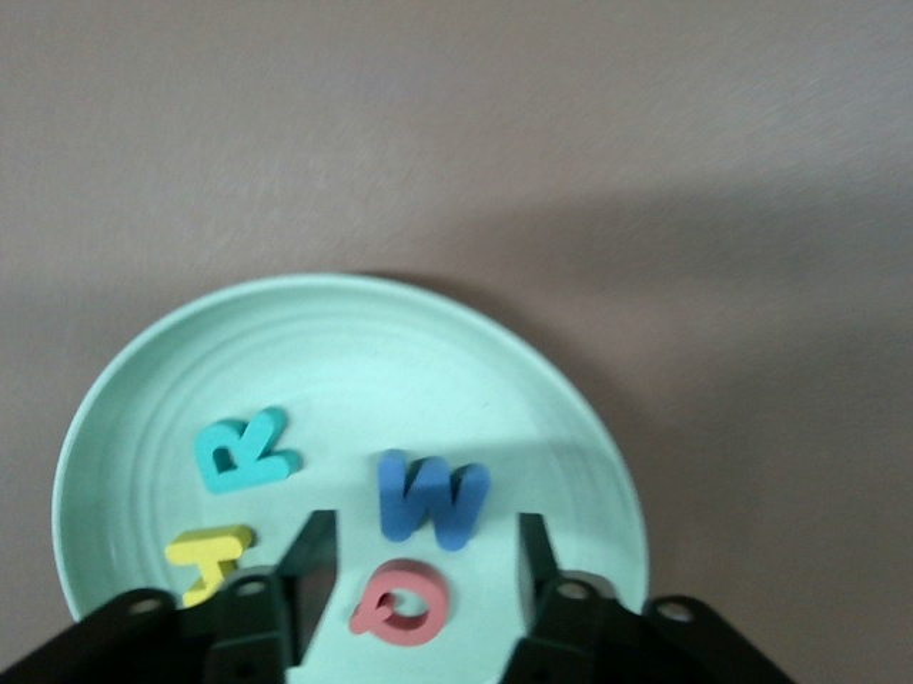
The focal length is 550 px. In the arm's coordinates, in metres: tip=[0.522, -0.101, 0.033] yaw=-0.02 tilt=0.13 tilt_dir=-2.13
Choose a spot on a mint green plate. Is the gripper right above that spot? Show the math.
Mint green plate: pixel (375, 364)
Spot straight below the gripper: (435, 516)
Offset right in the image: about -0.020 m
Offset up in the image: about 0.052 m
Image right, in the arm's axes = (cos(yaw), sin(yaw)) = (cos(-0.02), sin(-0.02)) = (1.000, -0.020)
Image up, in the arm's axes = (-sin(yaw), cos(yaw)) = (0.020, 1.000)
Move = offset right * image right + offset up * image up = -0.020 * (1.000, -0.020) + 0.052 * (0.020, 1.000) = (-0.019, 0.052) m
Target = tip + move = (0.522, -0.101) + (-0.019, 0.052) = (0.503, -0.049) m
Distance to move = sqrt((-0.019)^2 + 0.052^2) = 0.055 m
Lined up (within 0.02 m)? 0.055 >= 0.02, so no
